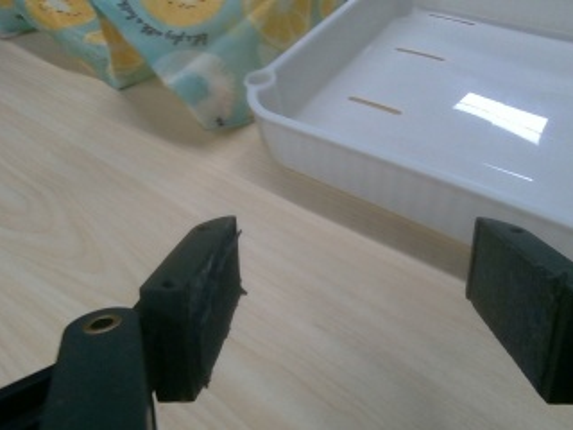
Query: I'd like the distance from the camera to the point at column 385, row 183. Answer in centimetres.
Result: It's 16.6 cm away.
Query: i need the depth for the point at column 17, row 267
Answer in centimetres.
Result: Its depth is about 19.6 cm.
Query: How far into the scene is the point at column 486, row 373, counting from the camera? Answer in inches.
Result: Estimated at 5.2 in.
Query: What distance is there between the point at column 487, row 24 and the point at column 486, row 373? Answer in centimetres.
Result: Around 24.9 cm.
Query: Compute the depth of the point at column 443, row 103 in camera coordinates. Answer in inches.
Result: 8.8 in or so.
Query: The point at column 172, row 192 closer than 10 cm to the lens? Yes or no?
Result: no
